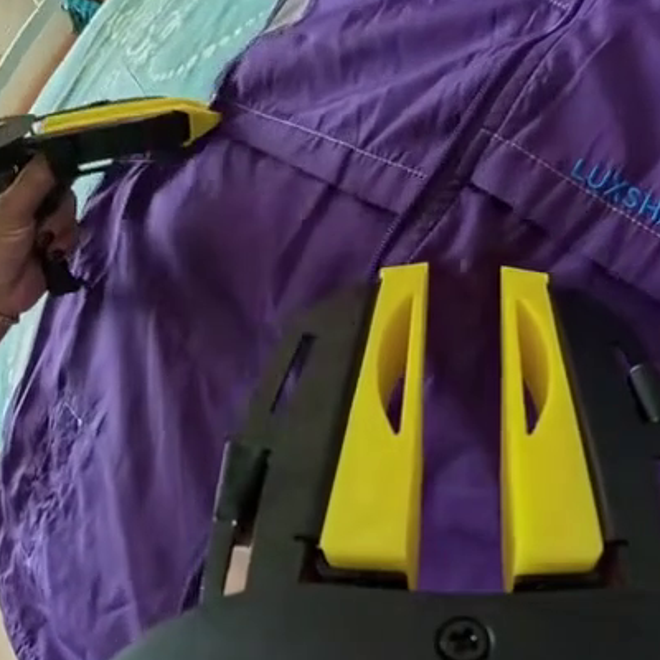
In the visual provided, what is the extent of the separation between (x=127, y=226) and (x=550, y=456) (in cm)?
39.7

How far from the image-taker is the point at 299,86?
12.19 inches

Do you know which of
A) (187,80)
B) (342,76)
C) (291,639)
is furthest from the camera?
(187,80)

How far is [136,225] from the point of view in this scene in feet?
1.250

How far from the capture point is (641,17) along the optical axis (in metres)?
0.174

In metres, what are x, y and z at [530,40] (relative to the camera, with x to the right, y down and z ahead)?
(0.103, -0.163, 0.210)

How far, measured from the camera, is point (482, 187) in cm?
21.5

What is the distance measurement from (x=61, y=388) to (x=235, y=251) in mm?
237

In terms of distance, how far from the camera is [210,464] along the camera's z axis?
0.295 m

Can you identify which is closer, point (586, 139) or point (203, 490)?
point (586, 139)

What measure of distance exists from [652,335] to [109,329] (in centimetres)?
38.3

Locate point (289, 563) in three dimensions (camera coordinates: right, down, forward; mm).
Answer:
(-7, 34, 65)

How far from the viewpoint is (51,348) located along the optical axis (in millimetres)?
436

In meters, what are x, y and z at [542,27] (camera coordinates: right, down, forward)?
(0.113, -0.176, 0.212)

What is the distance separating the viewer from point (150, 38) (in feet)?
1.732

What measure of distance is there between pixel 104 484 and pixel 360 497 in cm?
34.8

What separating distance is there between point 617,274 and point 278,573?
18.4cm

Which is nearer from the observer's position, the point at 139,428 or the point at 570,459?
the point at 570,459

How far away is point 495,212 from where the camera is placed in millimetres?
211

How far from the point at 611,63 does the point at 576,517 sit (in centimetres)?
22.8

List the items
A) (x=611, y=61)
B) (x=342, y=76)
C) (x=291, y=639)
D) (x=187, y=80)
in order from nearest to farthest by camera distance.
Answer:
(x=291, y=639) → (x=611, y=61) → (x=342, y=76) → (x=187, y=80)

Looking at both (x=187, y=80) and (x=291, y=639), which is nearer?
(x=291, y=639)

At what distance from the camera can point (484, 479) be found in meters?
0.198
